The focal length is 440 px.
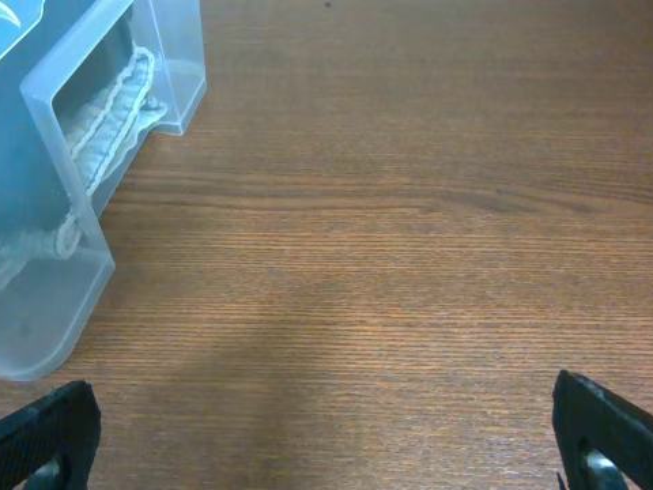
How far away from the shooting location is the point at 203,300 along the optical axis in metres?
0.22

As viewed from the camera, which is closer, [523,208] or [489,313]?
[489,313]

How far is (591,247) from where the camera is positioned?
0.822 feet

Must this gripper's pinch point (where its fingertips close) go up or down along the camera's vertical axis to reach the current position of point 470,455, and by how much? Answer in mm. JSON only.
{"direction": "down", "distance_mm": 53}

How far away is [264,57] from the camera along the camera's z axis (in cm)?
34.2

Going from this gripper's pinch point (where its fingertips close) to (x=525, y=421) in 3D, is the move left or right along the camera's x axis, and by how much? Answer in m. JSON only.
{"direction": "right", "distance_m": 0.091}

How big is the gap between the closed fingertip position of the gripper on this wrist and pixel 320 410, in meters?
0.10

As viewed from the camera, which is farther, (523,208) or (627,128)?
(627,128)

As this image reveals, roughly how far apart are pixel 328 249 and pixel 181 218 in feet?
0.28

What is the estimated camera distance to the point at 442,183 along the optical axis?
274mm

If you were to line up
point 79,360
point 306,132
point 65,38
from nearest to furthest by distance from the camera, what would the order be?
1. point 65,38
2. point 79,360
3. point 306,132

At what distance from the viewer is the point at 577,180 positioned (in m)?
0.28

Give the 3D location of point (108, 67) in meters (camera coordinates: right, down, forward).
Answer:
(-0.118, -0.096, 0.232)

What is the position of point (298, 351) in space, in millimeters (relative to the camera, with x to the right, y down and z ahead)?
(-13, 50, 207)

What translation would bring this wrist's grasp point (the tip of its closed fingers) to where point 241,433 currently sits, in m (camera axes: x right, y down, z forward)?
(-0.032, 0.045, 0.090)

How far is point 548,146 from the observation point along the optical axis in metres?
0.30

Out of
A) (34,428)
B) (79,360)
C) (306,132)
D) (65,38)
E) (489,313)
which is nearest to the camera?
(34,428)

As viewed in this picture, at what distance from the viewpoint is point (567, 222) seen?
260 millimetres

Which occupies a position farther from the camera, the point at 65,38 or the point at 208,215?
the point at 208,215

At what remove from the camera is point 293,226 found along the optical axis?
24.9 cm

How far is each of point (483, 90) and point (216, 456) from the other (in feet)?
0.98

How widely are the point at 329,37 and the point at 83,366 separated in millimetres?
303

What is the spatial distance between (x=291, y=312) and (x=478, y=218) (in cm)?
12.2

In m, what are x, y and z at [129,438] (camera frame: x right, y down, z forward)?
(-0.082, 0.081, 0.181)

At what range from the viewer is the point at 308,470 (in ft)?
0.58

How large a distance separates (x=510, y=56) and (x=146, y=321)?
33.6cm

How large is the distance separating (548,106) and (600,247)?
12.3cm
